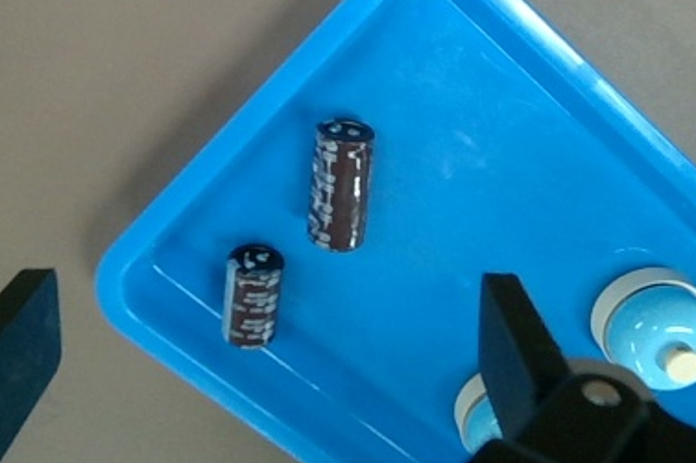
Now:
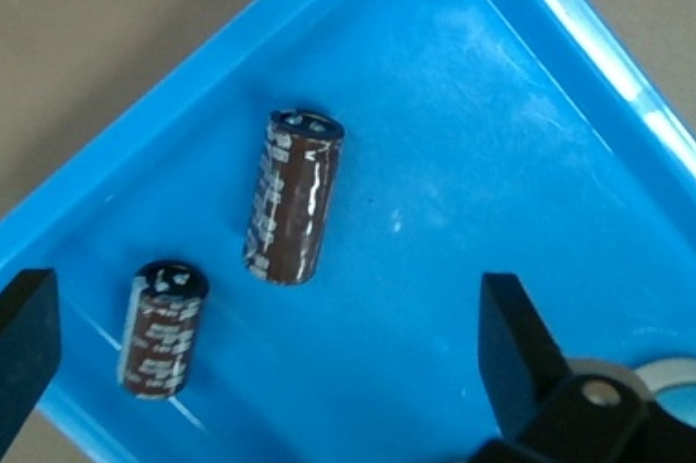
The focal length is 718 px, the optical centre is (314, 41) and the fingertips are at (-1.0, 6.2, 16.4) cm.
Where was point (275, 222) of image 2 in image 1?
[332, 207]
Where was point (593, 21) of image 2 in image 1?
[550, 30]
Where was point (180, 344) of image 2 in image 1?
[269, 305]
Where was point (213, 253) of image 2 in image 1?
[284, 234]
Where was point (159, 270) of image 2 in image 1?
[245, 252]
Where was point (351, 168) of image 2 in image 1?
[382, 158]
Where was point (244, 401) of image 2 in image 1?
[320, 342]
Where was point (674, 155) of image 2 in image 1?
[624, 120]
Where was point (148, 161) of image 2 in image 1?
[228, 172]
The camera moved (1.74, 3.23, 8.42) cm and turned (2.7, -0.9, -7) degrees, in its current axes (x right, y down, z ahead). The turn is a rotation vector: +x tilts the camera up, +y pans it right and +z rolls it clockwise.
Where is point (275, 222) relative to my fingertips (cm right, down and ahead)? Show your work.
Same point in image 1: (332, 207)
Lens distortion: small
Without the rotation = (332, 207) rotated by (-2.7, 0.9, 7) degrees = (321, 245)
Shift in x = 321 − 275 = 46 px
Pixels from centre = 321 − 314 = 7 px
Depth = (focal length × move right − pixels from centre × move ahead) ÷ shift = (718 × 1.74 − 7 × 8.42) ÷ 46 = (1249.32 − 58.94) ÷ 46 = 1190.38 ÷ 46 = 25.9 cm
Right of the camera = (x − centre x) × depth ÷ focal length = (275 − 314) × 25.9 ÷ 718 = -1.4 cm
Down from the camera = (y − centre y) × depth ÷ focal length = (222 − 41) × 25.9 ÷ 718 = 6.5 cm
Offset = (right, down, depth) − fingertips = (-1.4, 6.5, 25.9) − (-1.0, 6.2, 16.4) = (-0.4, 0.3, 9.5) cm
Between the fingers? no
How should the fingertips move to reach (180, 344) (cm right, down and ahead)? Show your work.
Same point in image 1: (269, 305)
Lens distortion: small
Without the rotation = (269, 305) rotated by (-2.7, 0.9, 7) degrees = (245, 337)
Shift in x = 245 − 180 = 65 px
Pixels from centre = 245 − 314 = -69 px
Depth = (focal length × move right − pixels from centre × move ahead) ÷ shift = (718 × 1.74 − (-69) × 8.42) ÷ 65 = (1249.32 − (-580.98)) ÷ 65 = 1830.3 ÷ 65 = 28.2 cm
Right of the camera = (x − centre x) × depth ÷ focal length = (180 − 314) × 28.2 ÷ 718 = -5.3 cm
Down from the camera = (y − centre y) × depth ÷ focal length = (344 − 41) × 28.2 ÷ 718 = 11.9 cm
Offset = (right, down, depth) − fingertips = (-5.3, 11.9, 28.2) − (-1.0, 6.2, 16.4) = (-4.3, 5.7, 11.8) cm
Between the fingers? no
